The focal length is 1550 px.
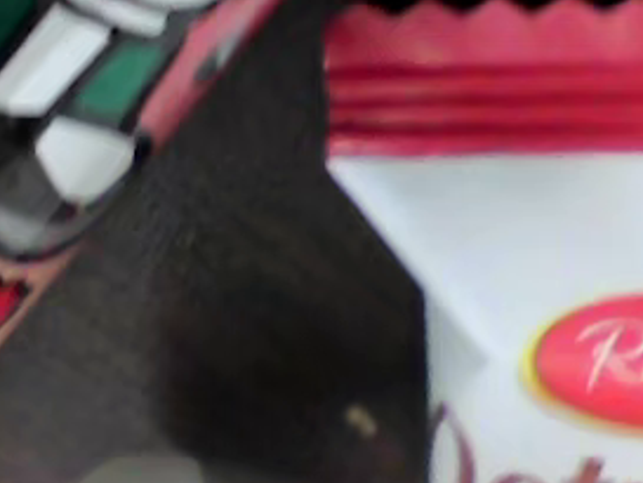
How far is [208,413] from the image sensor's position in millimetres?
141

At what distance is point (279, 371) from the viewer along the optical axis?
0.138 meters

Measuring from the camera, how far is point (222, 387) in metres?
0.140

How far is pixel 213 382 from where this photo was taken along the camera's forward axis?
0.140m

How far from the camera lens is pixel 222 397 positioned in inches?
5.52

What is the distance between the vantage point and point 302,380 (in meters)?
0.138
